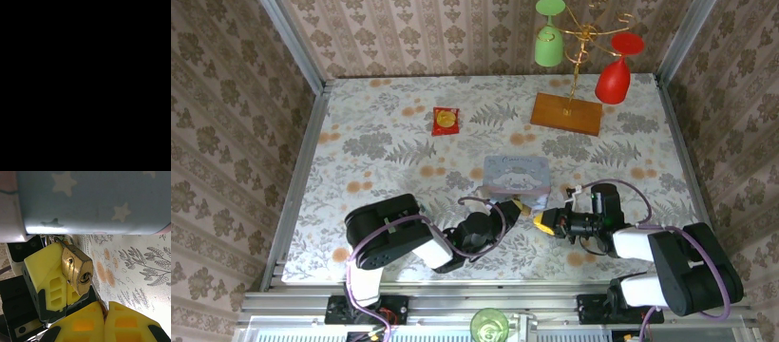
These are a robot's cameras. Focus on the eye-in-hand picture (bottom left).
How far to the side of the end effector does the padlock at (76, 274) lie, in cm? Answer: Left 1.9 centimeters
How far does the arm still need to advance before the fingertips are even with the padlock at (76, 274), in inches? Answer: 0.6 inches
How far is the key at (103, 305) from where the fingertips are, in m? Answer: 0.012 meters
